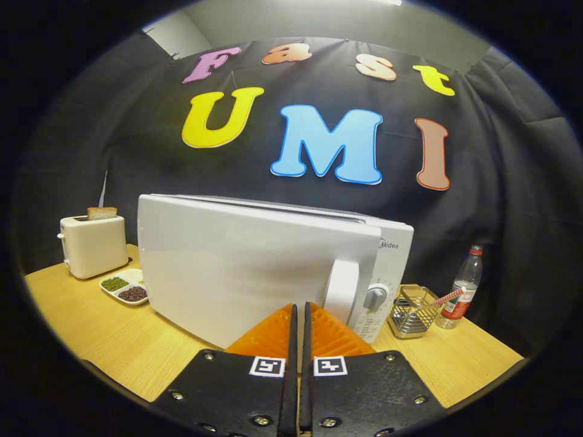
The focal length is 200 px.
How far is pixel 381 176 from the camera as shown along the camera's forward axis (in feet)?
1.785

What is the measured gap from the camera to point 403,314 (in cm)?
29.9

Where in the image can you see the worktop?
(112, 346)

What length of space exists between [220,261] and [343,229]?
0.112m

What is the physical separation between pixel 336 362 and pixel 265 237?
111 mm

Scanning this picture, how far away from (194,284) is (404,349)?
34.5 centimetres

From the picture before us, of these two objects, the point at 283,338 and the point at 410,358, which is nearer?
the point at 283,338

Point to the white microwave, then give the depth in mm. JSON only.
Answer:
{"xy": [251, 267], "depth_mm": 156}

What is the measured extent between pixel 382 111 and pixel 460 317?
72.9cm

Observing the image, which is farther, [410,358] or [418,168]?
[418,168]

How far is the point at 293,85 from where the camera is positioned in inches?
23.11

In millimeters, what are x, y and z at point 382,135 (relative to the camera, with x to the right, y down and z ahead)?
(286, -312, 543)

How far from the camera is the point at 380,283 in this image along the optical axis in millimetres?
217

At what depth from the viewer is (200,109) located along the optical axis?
0.617 metres

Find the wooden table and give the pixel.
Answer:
[93, 328]

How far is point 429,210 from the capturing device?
0.517m

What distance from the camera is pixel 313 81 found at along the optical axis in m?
0.579

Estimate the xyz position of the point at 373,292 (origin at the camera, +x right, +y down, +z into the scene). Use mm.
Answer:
(100, 105, 214)

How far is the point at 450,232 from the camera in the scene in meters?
0.495

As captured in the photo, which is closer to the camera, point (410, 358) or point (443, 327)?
point (410, 358)
